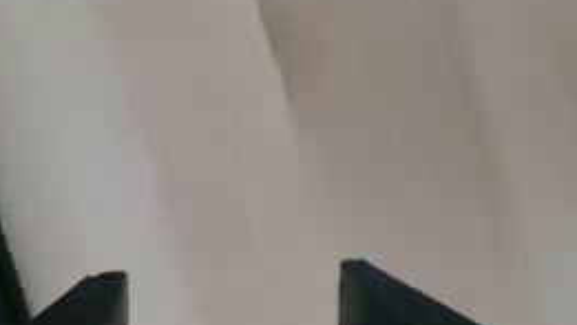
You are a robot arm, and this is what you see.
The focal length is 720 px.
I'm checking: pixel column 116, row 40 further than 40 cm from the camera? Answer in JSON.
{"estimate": false}

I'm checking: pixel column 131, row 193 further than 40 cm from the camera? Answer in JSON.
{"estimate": false}

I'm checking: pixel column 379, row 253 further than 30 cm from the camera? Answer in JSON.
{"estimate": false}

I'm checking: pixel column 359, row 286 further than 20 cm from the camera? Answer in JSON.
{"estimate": false}

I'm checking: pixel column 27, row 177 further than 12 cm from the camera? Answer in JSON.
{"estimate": true}

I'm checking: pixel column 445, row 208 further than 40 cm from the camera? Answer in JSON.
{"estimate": false}

